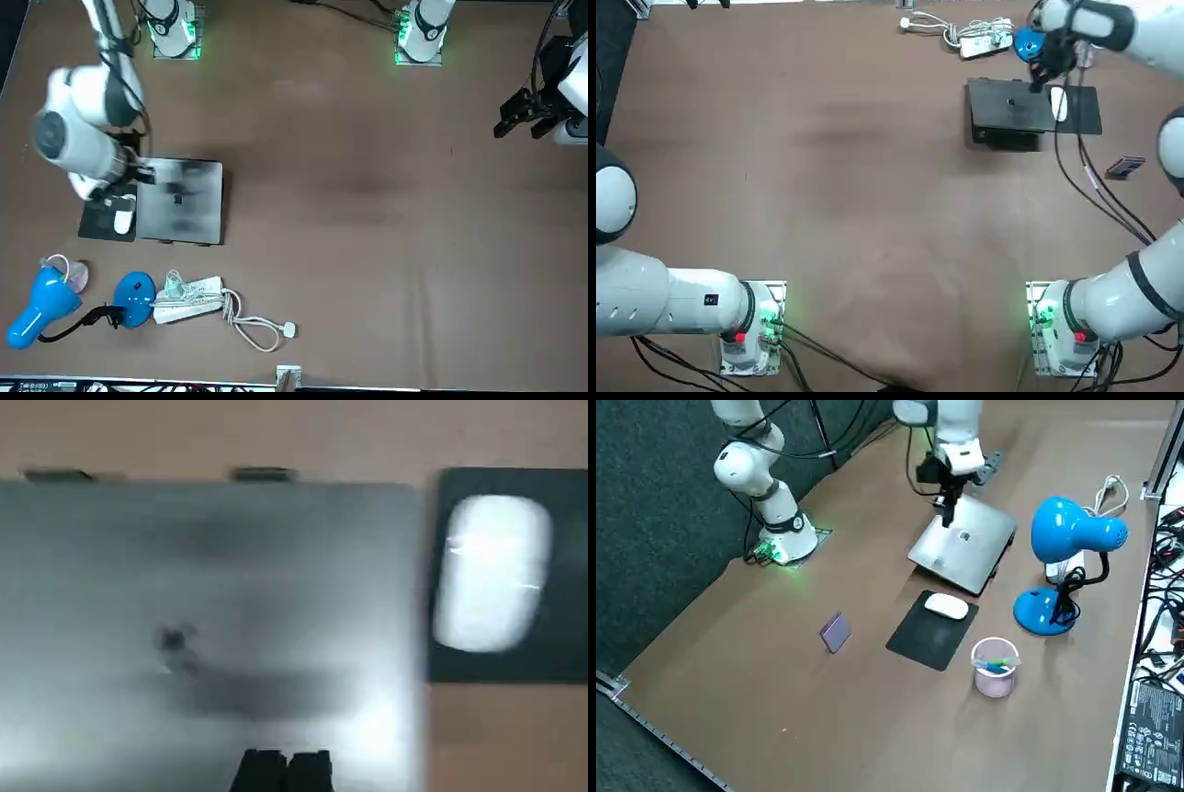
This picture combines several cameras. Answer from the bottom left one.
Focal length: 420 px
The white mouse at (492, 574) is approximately 7.8 centimetres in width.
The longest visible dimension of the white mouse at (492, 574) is 11.5 centimetres.
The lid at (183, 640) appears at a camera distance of 26.3 centimetres.
